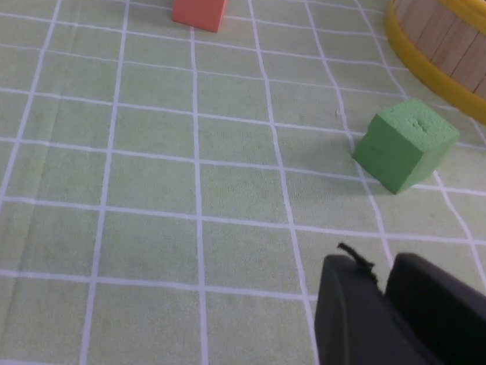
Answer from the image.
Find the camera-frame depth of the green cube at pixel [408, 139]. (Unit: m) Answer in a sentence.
Relative to the camera, the green cube at pixel [408, 139] sits at a depth of 0.292 metres.
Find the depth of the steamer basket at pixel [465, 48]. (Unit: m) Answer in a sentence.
Relative to the camera, the steamer basket at pixel [465, 48] sits at a depth of 0.363 metres.
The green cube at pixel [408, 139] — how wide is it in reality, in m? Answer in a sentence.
From the image, the width of the green cube at pixel [408, 139] is estimated at 0.047 metres.
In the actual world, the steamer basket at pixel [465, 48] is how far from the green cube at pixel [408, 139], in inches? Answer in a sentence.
The actual distance between the steamer basket at pixel [465, 48] and the green cube at pixel [408, 139] is close to 4.8 inches.
